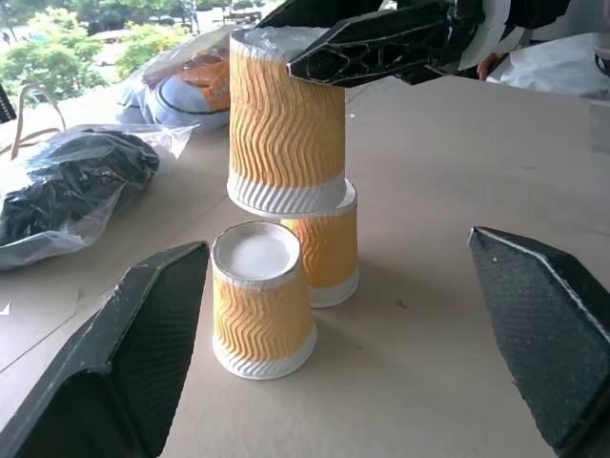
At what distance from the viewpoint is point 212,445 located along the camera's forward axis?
0.208 meters

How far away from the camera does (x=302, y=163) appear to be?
0.192 metres

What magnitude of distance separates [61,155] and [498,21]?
335 millimetres

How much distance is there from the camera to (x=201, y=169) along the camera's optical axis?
0.441 meters

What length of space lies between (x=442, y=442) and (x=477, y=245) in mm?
169

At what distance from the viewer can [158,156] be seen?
1.295 feet

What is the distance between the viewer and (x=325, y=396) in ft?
0.766

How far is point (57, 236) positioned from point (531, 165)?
1.602 ft

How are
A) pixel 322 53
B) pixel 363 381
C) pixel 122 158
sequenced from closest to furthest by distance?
pixel 322 53 → pixel 363 381 → pixel 122 158

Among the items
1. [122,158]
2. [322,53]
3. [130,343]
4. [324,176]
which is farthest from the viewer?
[122,158]

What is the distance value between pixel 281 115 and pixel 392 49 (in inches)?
2.21

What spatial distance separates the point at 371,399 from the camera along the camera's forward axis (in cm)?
23.2

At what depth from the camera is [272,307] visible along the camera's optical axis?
215mm

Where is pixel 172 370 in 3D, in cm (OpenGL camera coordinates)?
(-2.6, -2.7, -7.4)

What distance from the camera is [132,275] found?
0.073 meters

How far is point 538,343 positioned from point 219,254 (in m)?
0.175

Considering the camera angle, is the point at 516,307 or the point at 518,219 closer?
the point at 516,307

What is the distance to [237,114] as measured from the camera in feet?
0.619

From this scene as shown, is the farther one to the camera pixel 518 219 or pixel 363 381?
pixel 518 219

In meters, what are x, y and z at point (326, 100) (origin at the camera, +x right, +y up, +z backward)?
(0.010, 0.062, -0.179)

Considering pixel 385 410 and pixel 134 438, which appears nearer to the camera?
pixel 134 438

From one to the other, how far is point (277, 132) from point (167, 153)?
0.263 meters

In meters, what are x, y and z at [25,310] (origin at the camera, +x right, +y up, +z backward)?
(-0.205, -0.059, -0.275)
